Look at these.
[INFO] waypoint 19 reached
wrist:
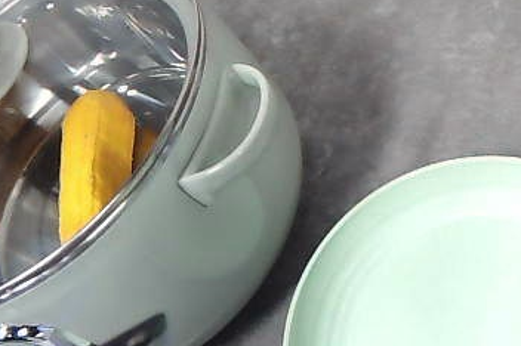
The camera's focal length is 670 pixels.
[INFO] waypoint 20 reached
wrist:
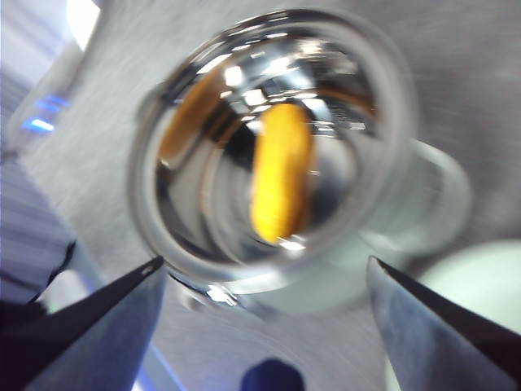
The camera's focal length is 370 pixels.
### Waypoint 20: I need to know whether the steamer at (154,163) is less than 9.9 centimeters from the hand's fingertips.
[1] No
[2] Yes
[1] No

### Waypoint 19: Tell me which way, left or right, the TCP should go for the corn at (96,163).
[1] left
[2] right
[1] left

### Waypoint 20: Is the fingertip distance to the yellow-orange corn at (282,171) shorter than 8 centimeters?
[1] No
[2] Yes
[1] No

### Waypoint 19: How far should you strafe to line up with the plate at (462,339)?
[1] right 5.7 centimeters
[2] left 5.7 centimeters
[1] right 5.7 centimeters

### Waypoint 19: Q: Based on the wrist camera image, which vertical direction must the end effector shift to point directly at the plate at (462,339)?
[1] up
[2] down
[2] down

